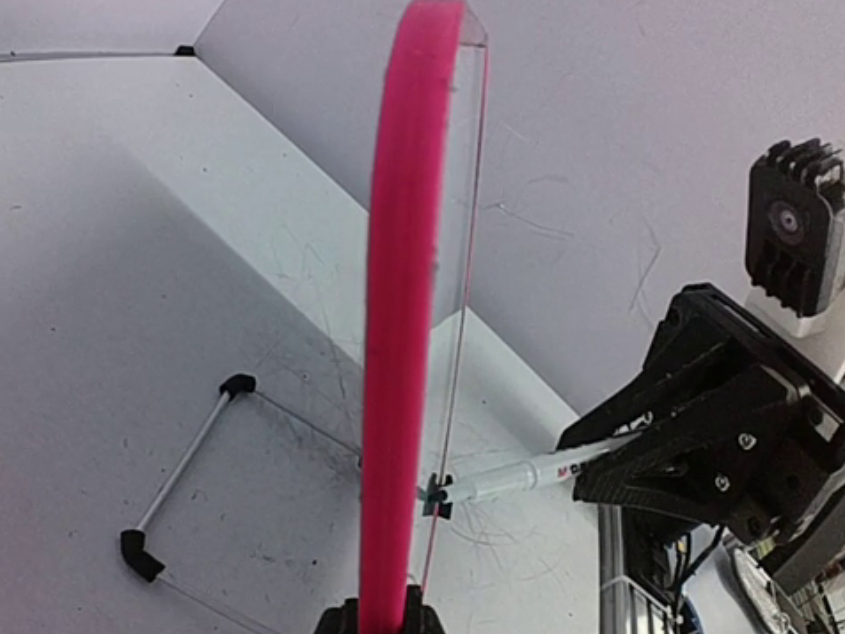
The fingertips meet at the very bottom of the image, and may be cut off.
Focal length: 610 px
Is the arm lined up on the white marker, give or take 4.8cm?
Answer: No.
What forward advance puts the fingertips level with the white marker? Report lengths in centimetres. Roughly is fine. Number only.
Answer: 8
